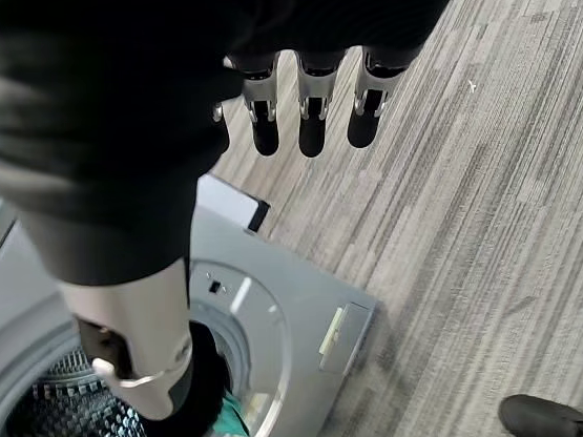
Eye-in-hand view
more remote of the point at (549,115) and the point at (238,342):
The point at (549,115).
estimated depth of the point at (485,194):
65 centimeters.
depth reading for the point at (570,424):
44 centimeters.
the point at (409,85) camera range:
89 centimeters.
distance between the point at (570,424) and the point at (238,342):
47 centimeters.
